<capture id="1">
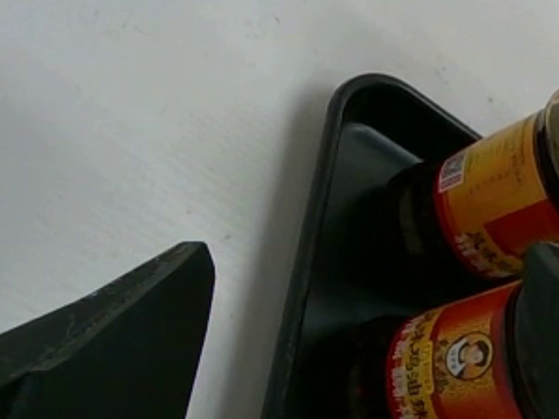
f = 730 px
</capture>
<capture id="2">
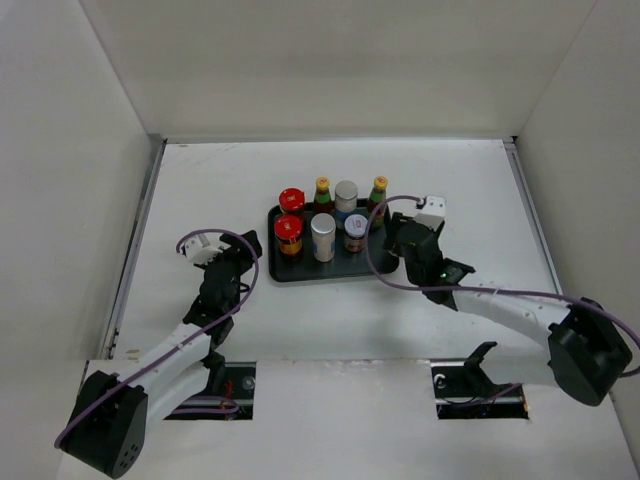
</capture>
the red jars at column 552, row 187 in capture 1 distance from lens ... 25.1 centimeters
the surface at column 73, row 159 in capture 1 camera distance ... 26.3 centimeters
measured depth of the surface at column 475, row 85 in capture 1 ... 42.1 centimeters
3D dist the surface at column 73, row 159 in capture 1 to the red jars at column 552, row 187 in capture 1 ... 16.8 centimeters
